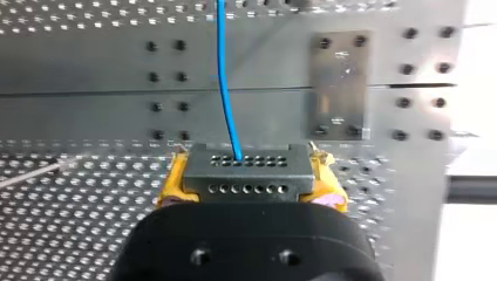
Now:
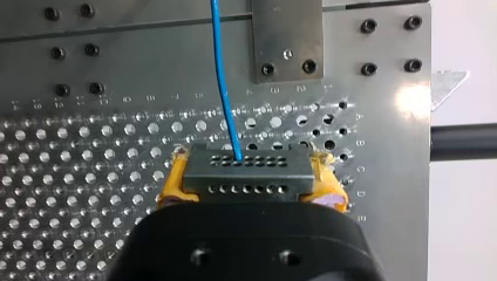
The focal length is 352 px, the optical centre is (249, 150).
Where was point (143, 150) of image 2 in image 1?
hidden
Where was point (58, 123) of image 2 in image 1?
[152, 158]
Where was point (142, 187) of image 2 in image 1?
hidden
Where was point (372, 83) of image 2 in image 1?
[403, 147]
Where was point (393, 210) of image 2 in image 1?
[412, 242]
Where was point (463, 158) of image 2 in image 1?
[473, 205]
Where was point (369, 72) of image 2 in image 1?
[401, 138]
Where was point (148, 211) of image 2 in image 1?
hidden
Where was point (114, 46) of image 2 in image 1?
[200, 104]
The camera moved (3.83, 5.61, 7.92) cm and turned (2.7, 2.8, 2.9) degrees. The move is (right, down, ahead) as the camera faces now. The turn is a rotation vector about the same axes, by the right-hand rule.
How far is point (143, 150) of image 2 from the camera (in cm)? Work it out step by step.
In image 1: hidden, so can't triangulate
Depth ≈ 29.5 cm
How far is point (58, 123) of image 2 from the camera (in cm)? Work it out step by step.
In image 1: (152, 158)
Lens distortion: small
Without the rotation = (152, 158) rotated by (-2.7, -2.8, -2.9) degrees = (134, 180)
Parallax in x = 134 - 58 = 76 px
Pixels from centre = 134 - 249 = -115 px
Depth = (focal length × move right - pixels from centre × move ahead) / parallax = (352 × 3.83 - (-115) × 7.92) / 76 = (1348.16 - (-910.8)) / 76 = 2258.96 / 76 = 29.7 cm
